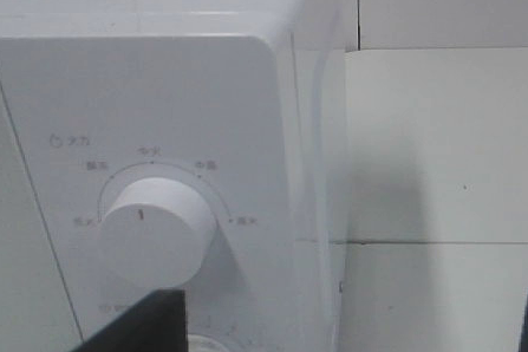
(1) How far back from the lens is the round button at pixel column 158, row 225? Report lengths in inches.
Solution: It's 7.9 in away.
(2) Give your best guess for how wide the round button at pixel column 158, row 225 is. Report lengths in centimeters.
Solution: Maybe 3.6 cm.
